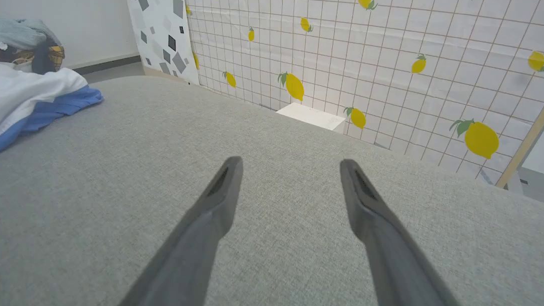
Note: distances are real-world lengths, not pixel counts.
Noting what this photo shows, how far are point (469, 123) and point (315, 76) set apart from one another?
46.0cm

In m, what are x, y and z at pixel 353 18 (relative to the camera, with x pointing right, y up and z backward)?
(0.229, 0.376, -0.659)

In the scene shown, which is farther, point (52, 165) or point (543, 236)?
point (52, 165)

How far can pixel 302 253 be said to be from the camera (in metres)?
0.16

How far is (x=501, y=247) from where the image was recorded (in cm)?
17.0

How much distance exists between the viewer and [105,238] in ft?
0.57

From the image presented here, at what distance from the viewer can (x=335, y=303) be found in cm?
13.8

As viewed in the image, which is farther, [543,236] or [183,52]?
[183,52]

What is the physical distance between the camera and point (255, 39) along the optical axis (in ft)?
2.92

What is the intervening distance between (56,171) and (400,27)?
730 mm

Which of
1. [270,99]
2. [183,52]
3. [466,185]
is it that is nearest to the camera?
[466,185]

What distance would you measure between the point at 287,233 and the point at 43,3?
1.87m

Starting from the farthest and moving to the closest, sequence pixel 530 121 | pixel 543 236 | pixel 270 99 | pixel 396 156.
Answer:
pixel 270 99
pixel 530 121
pixel 396 156
pixel 543 236

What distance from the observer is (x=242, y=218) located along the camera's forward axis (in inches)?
7.36

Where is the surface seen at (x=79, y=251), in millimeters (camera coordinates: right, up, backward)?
(-127, -65, -166)

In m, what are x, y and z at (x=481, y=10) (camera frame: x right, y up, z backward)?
(0.458, 0.312, -0.489)

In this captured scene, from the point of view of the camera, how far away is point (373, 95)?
2.373 feet

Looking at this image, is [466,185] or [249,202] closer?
[249,202]

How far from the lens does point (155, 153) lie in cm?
25.8

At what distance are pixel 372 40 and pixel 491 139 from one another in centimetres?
39.9

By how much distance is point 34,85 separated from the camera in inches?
10.93

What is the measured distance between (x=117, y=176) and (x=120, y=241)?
0.254 ft

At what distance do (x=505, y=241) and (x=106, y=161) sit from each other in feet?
1.15
